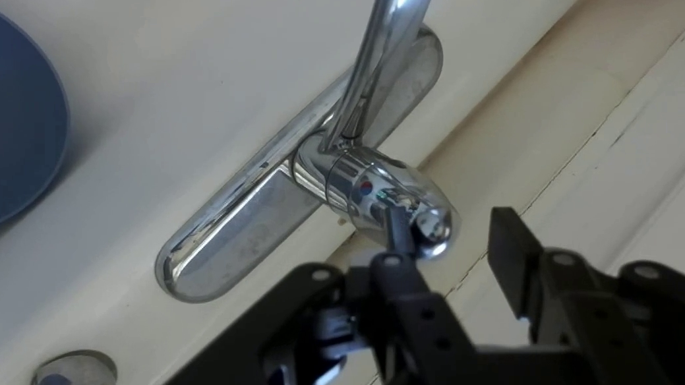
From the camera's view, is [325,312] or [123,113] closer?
[325,312]

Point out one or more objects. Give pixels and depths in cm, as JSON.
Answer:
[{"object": "spout", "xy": [394, 36], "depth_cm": 21.5}]

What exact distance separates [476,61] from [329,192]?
18.2 centimetres

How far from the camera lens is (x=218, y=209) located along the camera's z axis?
30.9 cm

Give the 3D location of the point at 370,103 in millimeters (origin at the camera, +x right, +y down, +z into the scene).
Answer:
(15, -47, 254)

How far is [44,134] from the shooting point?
1.178ft

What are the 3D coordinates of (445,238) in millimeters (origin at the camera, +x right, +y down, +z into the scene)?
(48, 21, 225)

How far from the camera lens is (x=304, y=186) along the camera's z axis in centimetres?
31.3

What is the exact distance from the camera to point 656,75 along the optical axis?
14.62 inches

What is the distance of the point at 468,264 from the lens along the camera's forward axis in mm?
348

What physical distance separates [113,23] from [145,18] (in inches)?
0.94

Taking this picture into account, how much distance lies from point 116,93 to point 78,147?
5.1 cm

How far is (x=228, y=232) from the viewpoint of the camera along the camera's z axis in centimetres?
31.6

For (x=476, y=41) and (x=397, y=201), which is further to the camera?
(x=476, y=41)

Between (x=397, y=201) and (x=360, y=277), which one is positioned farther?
(x=397, y=201)

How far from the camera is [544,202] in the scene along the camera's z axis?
0.348 meters

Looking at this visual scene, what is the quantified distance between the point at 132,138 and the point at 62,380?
0.555 feet

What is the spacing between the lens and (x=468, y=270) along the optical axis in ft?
1.136
